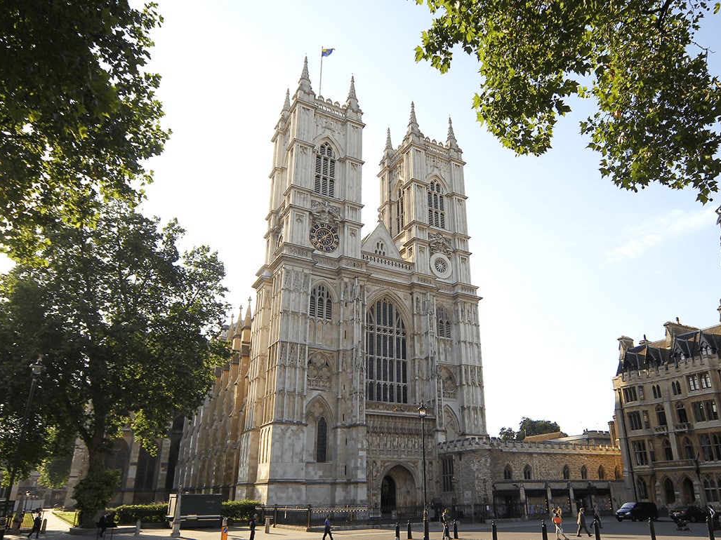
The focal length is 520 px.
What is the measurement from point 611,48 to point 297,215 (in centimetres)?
3264

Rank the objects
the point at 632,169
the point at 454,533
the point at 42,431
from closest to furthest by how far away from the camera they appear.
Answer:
the point at 632,169 → the point at 454,533 → the point at 42,431

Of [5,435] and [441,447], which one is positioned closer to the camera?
[5,435]

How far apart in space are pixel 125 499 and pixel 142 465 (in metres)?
4.67

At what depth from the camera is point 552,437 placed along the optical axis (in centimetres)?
6778

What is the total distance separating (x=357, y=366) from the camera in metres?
38.9

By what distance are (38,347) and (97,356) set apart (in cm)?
246

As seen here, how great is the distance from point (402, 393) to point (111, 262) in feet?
81.1

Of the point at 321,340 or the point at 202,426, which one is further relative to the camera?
the point at 202,426

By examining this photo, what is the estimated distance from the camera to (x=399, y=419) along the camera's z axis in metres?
39.0

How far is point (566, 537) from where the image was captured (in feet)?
71.4

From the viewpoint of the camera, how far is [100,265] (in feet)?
87.1

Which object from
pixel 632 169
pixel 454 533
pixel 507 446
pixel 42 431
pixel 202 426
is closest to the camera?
pixel 632 169

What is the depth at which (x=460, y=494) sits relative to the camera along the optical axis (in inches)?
1393

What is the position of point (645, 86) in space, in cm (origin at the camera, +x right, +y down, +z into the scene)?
(598, -385, 1104)

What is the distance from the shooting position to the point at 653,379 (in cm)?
3954

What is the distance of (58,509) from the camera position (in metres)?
59.2

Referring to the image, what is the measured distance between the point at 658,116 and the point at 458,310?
36.1 metres

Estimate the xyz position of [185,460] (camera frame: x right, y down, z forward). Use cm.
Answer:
(-1844, 2010, 5523)

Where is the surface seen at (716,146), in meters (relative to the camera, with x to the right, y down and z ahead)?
(7.43, -2.59, 11.01)

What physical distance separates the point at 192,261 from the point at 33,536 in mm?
15271

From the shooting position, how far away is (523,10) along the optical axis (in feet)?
35.8

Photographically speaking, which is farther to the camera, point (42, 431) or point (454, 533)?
point (42, 431)
